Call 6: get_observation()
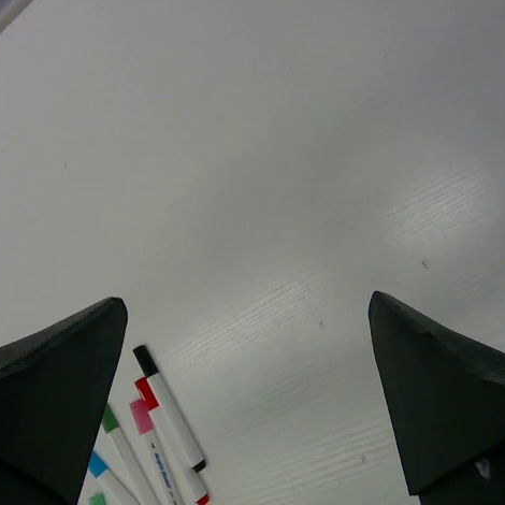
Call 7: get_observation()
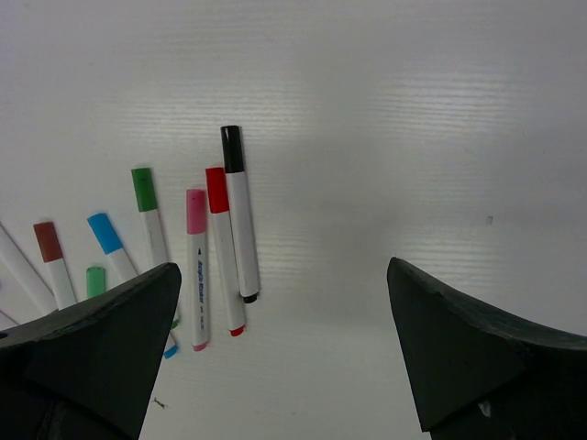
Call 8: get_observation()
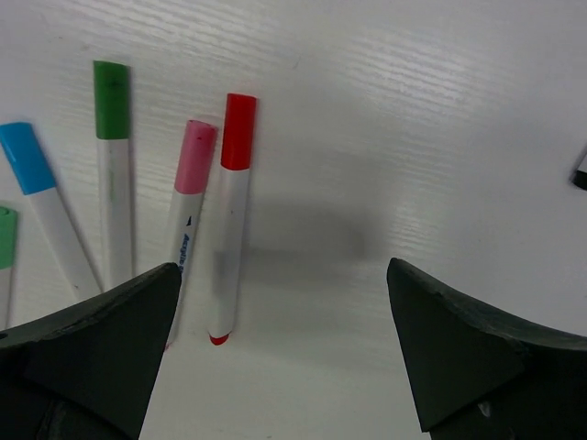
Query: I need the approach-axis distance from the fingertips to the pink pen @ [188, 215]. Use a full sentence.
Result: The fingertips would draw level with the pink pen @ [188, 215] after a forward move of 0.030 m.
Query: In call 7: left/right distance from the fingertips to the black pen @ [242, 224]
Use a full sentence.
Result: For the fingers to line up with the black pen @ [242, 224], the hand should shift 0.031 m to the left.
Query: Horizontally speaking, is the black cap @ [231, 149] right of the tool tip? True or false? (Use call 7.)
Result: False
